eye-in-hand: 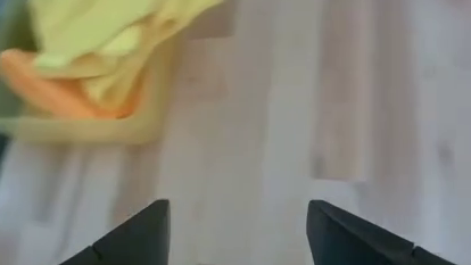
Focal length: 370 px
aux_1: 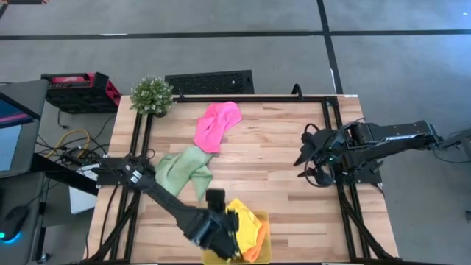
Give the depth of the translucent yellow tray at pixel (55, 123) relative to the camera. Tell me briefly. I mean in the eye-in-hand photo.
About 0.31 metres.
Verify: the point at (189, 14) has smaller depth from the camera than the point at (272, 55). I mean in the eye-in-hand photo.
Yes.
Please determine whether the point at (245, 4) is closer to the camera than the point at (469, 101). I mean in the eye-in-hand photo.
No.
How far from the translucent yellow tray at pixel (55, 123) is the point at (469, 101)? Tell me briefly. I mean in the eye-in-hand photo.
roughly 0.35 metres
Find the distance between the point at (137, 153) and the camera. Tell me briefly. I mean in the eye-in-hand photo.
I'd say 0.35 metres.
